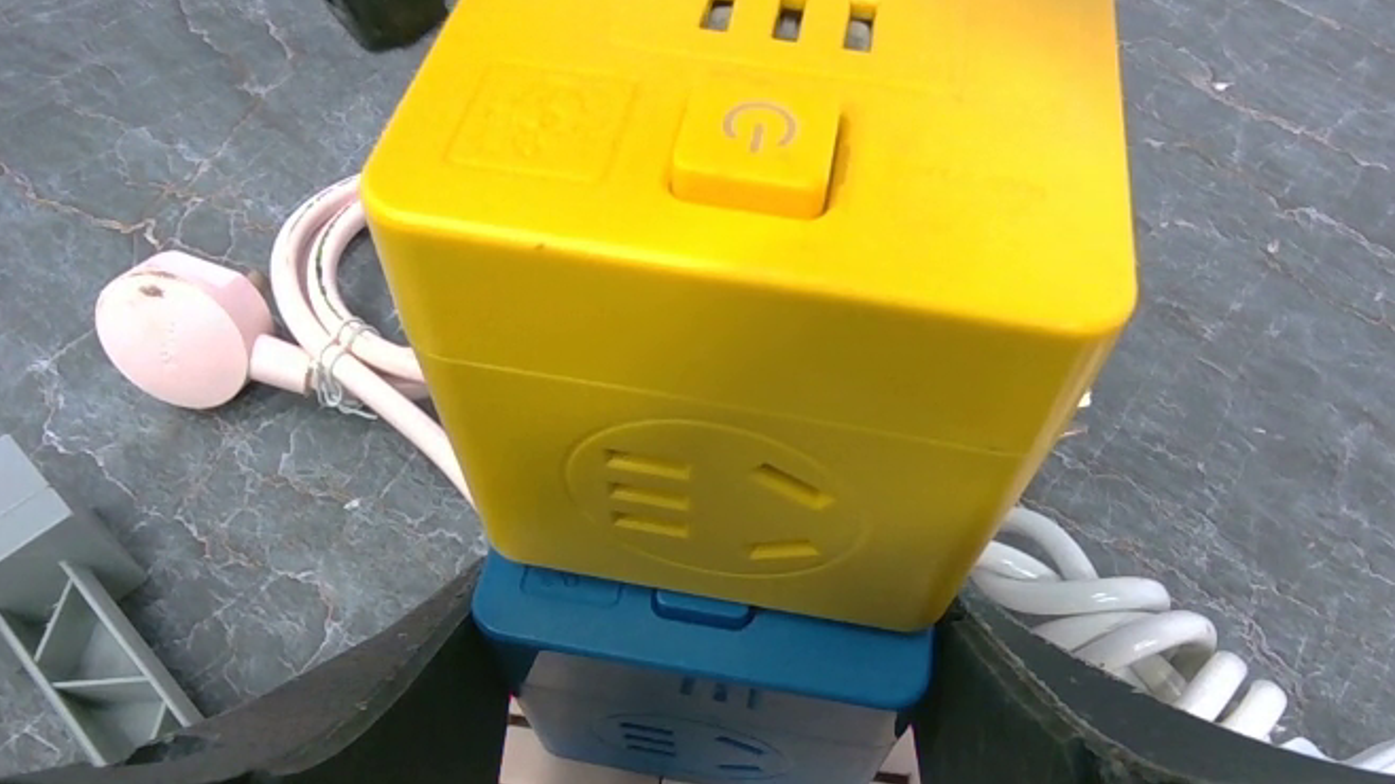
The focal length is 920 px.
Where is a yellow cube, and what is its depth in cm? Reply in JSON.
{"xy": [747, 185], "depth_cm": 6.7}
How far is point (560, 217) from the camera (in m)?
0.07
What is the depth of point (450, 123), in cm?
7.2
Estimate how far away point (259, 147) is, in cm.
29.1
